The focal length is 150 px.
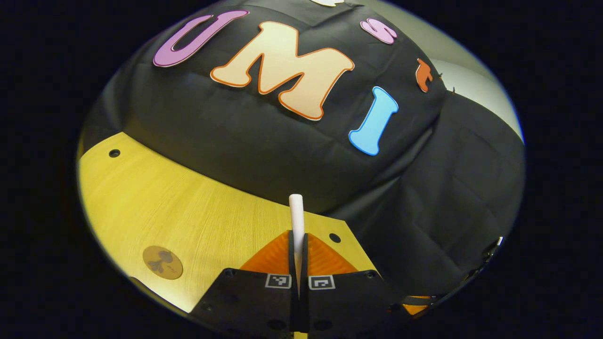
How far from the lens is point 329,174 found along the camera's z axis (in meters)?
0.53

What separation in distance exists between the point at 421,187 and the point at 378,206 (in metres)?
0.25

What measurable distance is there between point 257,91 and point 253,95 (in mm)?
17

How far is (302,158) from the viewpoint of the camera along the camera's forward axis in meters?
0.48

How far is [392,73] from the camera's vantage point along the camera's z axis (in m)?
0.39

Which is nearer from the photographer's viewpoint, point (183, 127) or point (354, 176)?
point (183, 127)

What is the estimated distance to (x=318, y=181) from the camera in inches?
21.30

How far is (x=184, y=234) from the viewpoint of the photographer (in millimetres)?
235

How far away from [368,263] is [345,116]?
625 millimetres

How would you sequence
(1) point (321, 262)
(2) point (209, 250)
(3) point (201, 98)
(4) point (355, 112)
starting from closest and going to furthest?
1. (1) point (321, 262)
2. (2) point (209, 250)
3. (3) point (201, 98)
4. (4) point (355, 112)

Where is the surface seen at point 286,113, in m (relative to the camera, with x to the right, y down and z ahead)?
(-0.043, -0.188, 0.393)

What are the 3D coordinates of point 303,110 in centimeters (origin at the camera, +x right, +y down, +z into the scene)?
(0.6, -19.9, 40.0)

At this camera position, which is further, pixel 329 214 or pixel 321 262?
pixel 329 214

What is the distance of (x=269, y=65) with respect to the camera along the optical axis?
11.85 inches

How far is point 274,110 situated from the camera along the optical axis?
1.252ft

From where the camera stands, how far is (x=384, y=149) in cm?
52.1

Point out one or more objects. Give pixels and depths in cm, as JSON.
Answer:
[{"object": "toothbrush", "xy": [296, 221], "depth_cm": 13.3}]

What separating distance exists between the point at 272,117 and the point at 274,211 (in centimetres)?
36.3
